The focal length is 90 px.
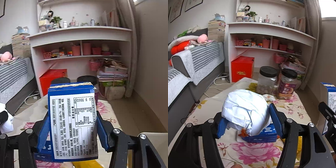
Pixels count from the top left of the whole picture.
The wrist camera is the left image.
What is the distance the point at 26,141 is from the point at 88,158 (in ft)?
0.246

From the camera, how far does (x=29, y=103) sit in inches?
38.14

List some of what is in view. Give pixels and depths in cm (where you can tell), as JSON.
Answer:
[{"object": "upright blue carton", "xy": [73, 123], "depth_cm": 9.8}, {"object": "white bin", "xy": [165, 152]}]

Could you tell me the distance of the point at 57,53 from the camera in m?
1.075

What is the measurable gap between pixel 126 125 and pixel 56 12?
152.0 cm

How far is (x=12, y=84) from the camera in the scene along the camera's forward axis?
731 millimetres

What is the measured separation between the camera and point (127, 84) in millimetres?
936

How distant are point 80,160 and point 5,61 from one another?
3.246ft

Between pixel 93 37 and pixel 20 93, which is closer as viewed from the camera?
pixel 93 37

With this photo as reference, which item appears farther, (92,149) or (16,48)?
(16,48)

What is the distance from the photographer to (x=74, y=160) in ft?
0.269

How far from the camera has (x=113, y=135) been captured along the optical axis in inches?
2.81

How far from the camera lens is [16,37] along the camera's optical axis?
82.6 cm

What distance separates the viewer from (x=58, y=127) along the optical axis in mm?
93

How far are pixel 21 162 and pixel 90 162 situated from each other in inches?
9.41

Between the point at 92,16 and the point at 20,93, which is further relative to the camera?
the point at 92,16

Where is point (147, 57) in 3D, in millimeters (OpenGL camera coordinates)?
(613, 257, -721)

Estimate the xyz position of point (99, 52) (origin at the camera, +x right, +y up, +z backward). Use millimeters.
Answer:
(191, 377, -1082)
